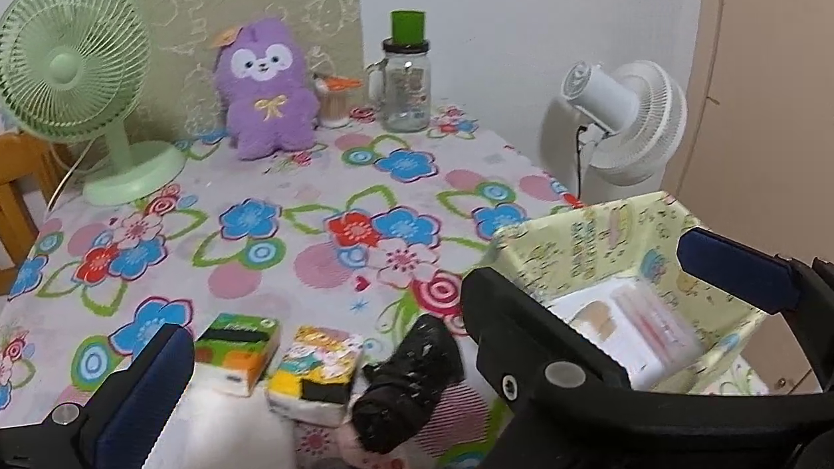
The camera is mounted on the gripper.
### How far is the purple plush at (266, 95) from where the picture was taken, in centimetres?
I'd say 55.6 cm.

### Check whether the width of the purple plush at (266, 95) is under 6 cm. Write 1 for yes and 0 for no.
0

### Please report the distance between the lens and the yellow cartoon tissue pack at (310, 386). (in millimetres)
Its depth is about 242 mm.

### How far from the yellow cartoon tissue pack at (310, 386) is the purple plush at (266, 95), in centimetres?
Roughly 43.0 cm in a straight line.

